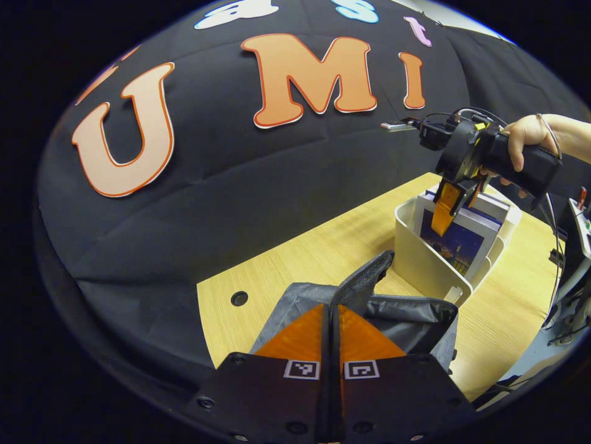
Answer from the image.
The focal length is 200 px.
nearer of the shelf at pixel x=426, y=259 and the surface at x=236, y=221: the shelf at pixel x=426, y=259
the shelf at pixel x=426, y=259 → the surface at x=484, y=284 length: 9.7 inches
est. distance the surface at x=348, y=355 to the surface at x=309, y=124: 20.6 inches
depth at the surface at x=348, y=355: 2.8 inches
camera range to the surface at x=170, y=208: 16.4 inches
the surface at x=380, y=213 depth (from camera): 27.1 inches
